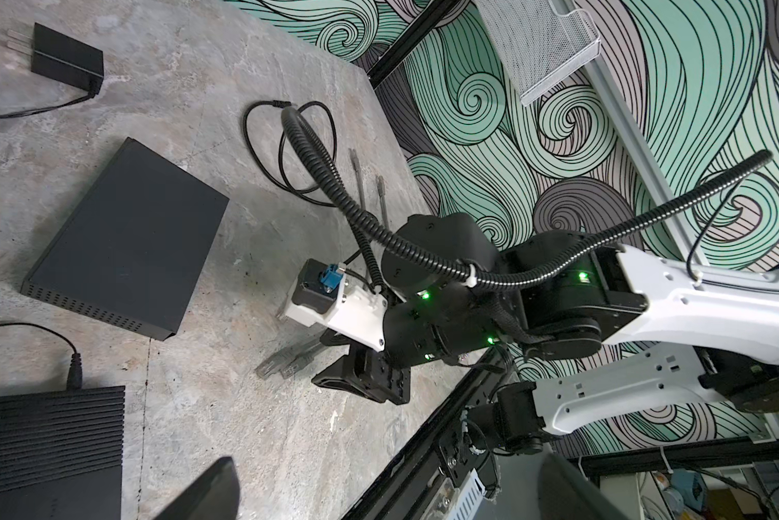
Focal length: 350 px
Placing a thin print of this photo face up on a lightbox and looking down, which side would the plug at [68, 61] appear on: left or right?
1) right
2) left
2
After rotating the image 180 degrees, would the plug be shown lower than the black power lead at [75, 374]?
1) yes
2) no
1
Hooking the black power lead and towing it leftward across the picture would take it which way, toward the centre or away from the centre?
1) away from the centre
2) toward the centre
1
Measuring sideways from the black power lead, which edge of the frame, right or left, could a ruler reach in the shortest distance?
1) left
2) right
1
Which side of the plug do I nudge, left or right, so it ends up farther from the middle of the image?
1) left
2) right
2
